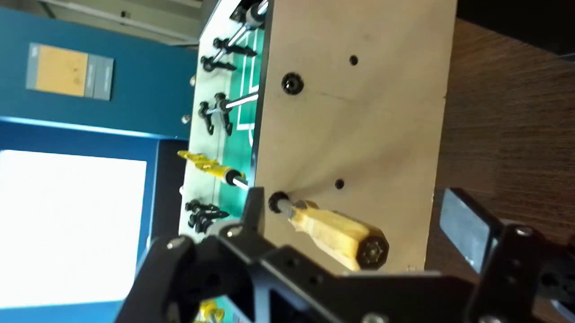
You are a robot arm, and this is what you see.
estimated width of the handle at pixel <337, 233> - 0.035 metres
